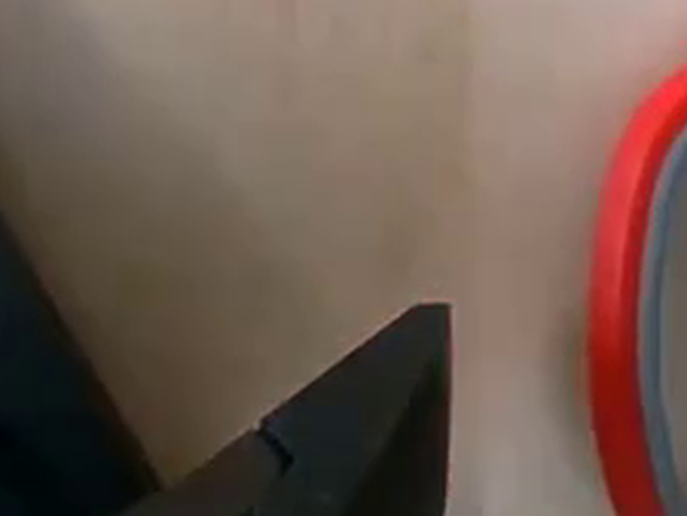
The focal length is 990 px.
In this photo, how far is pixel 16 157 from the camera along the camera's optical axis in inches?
4.57

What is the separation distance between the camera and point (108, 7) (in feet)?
0.37

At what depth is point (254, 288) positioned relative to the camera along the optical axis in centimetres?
12.1

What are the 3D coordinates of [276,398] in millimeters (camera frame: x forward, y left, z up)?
(124, 7, -17)

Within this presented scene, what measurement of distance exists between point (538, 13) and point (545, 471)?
62 mm

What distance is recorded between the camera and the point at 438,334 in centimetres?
9.7

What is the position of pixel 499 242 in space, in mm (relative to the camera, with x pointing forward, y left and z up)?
(129, -21, 2)

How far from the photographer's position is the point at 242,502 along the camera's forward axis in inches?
2.62

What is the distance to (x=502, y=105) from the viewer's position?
0.13m

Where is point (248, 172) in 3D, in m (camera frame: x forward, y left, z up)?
(0.118, 0.010, 0.010)

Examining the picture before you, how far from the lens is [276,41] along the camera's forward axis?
0.387 ft

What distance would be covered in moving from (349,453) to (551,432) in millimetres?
68

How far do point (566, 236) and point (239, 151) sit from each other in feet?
0.14

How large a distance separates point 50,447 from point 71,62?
41mm

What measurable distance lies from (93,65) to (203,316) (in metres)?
0.03

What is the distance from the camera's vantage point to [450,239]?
0.424ft

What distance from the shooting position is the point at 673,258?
129mm
